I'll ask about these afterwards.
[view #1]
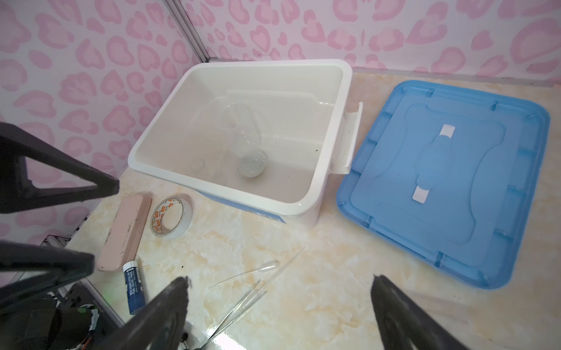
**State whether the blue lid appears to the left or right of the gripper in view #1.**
right

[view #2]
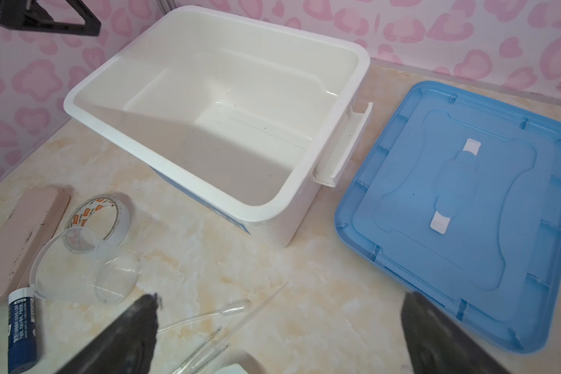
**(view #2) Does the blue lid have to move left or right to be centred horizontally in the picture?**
left

